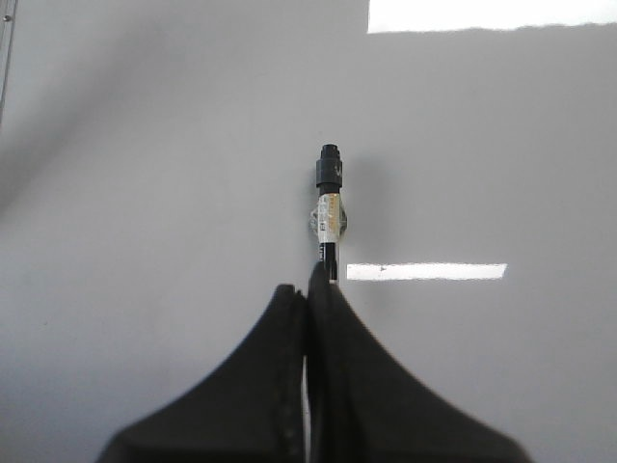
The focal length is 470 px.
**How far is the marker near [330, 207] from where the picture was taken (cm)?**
36.1 centimeters

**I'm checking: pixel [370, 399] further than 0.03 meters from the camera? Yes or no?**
yes

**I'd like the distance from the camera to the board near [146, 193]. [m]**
0.393 meters

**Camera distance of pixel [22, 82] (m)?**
0.417 meters

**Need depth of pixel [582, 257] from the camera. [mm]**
378 millimeters

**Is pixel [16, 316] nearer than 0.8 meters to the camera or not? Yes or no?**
yes

